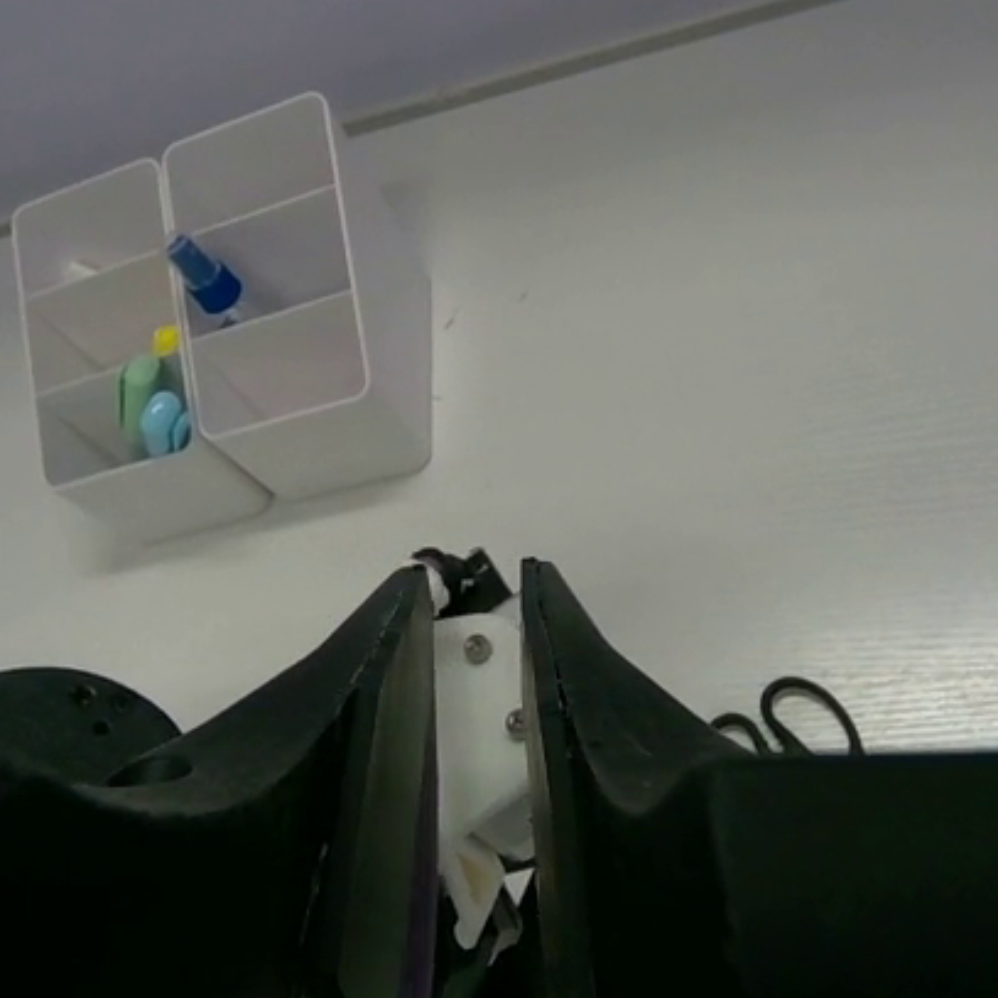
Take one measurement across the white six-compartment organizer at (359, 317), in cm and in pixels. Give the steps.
True size ~ 21.7 cm
Edges: (29, 373), (419, 266)
Size in the image = sqrt((419 - 29)**2 + (373 - 266)**2) = 404 px
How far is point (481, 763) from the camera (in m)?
0.185
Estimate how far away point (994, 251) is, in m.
0.452
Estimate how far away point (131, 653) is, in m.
0.512
